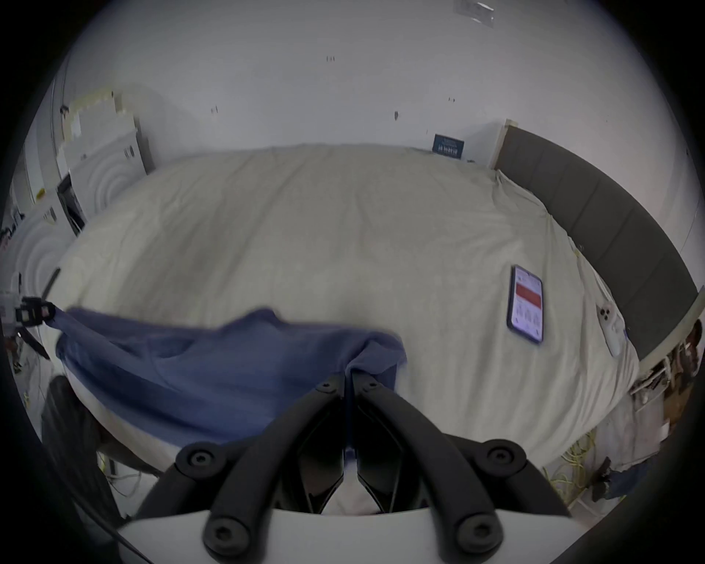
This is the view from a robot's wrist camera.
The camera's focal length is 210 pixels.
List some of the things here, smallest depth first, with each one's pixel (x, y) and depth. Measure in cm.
- white smartphone: [525, 315], 27.3 cm
- dark blue box: [451, 147], 90.4 cm

